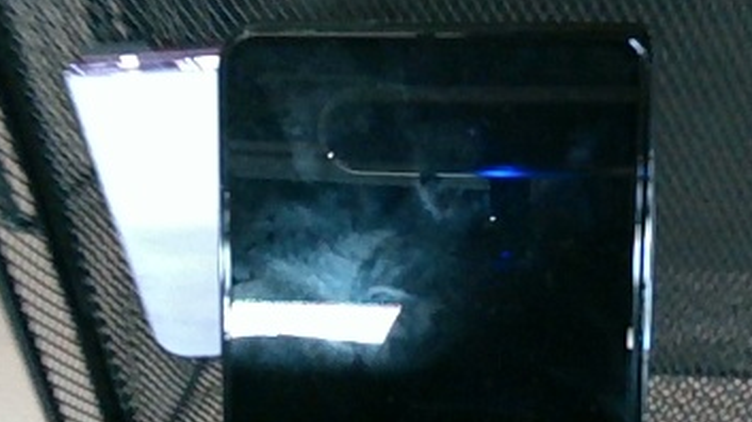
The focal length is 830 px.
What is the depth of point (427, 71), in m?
0.132
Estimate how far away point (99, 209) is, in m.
0.237
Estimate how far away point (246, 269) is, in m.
0.139
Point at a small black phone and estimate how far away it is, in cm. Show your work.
Pixel: (437, 192)
Edge pixels: (224, 360), (644, 360)
Size in the image = 644 - 224 = 420 px
Actual size ≈ 7.1 cm
Distance from the camera = focal length × actual size / size in the image = 830 × 7.1 / 420 = 14.0 cm
